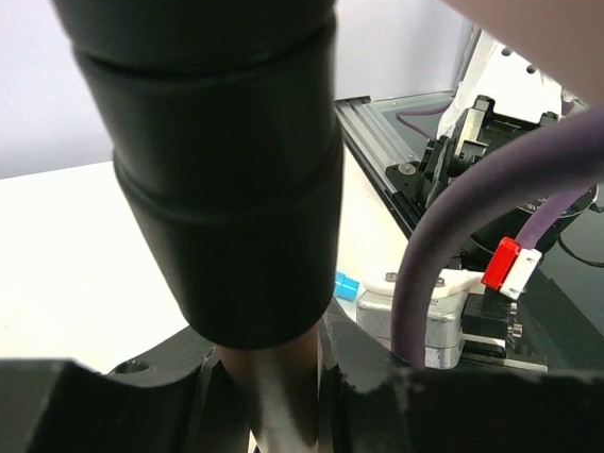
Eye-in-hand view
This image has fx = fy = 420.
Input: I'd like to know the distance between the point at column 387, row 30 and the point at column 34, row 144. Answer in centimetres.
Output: about 63.6 cm
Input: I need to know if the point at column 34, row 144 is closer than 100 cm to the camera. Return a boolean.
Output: true
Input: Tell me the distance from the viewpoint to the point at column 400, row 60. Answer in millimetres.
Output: about 816 mm
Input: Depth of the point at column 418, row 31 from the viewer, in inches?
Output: about 30.8 in
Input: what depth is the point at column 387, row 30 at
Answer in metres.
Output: about 0.757 m
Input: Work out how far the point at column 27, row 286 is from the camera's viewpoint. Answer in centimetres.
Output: about 51.7 cm
